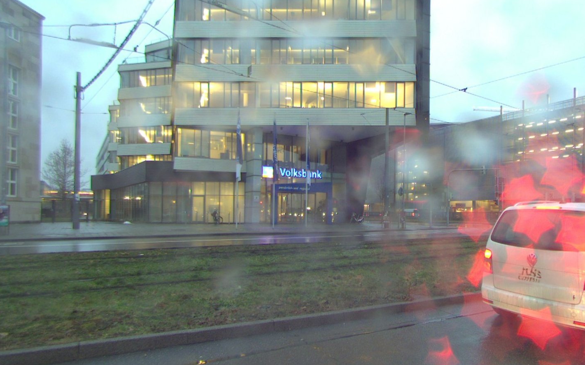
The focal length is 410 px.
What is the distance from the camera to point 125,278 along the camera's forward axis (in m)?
8.01

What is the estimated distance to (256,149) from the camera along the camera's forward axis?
3634 centimetres

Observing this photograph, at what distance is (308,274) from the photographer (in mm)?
8007

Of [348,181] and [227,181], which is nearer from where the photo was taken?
[227,181]

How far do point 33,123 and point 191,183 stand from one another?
12723mm

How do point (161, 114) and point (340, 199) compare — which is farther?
point (161, 114)

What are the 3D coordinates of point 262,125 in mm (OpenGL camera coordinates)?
(-2610, 4885, -37062)

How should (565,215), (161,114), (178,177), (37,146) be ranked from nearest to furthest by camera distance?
(565,215)
(37,146)
(178,177)
(161,114)

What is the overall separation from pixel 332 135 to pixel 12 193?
88.3ft

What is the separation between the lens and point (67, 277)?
315 inches

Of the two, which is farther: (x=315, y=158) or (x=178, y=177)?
(x=315, y=158)

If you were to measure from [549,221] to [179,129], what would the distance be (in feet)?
115

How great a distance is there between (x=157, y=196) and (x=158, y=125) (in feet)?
62.7

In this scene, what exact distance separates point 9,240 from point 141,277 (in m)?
11.0

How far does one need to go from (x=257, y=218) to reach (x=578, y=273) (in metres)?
33.0

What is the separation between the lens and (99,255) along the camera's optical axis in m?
11.7

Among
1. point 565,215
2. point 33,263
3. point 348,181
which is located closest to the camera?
point 565,215

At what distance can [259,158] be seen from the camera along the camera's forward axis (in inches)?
1433

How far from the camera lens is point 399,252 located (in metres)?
12.3

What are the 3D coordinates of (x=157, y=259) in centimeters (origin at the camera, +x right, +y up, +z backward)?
(-343, -191, -1056)

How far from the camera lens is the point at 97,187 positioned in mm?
55230

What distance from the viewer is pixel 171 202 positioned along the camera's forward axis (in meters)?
39.3

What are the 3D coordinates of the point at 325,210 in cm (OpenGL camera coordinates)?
(316, -257, -3907)
